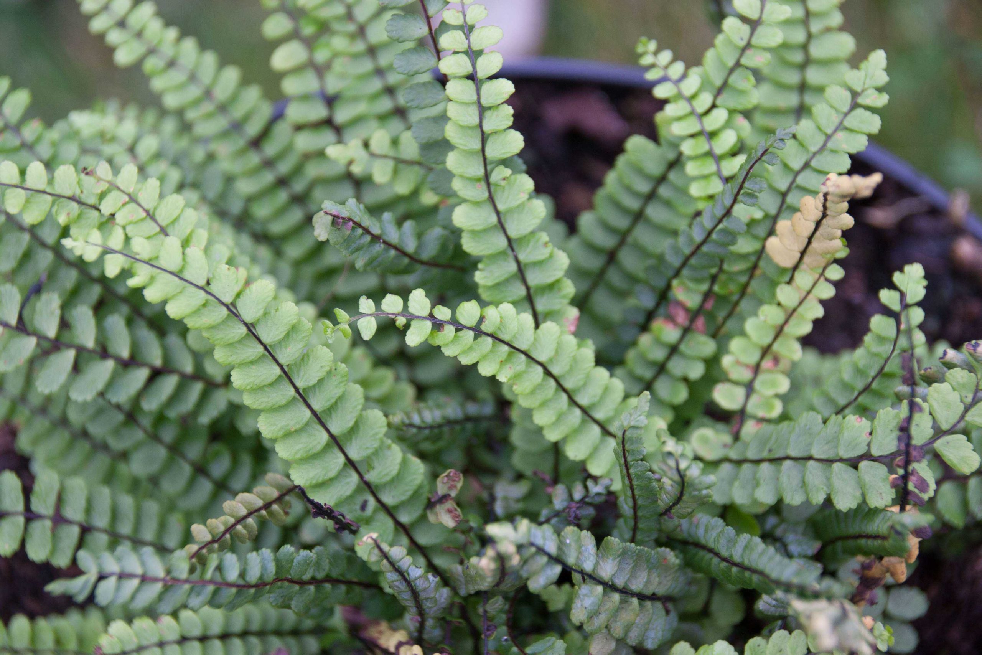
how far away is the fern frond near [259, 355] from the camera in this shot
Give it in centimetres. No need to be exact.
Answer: 20 centimetres
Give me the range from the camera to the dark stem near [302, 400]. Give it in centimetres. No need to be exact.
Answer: 21 centimetres
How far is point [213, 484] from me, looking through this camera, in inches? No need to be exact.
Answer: 10 inches
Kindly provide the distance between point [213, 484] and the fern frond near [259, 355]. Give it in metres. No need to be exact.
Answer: 0.07 metres
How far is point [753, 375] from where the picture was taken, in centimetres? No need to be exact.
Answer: 24 centimetres
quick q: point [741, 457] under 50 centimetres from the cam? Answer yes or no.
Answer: Yes
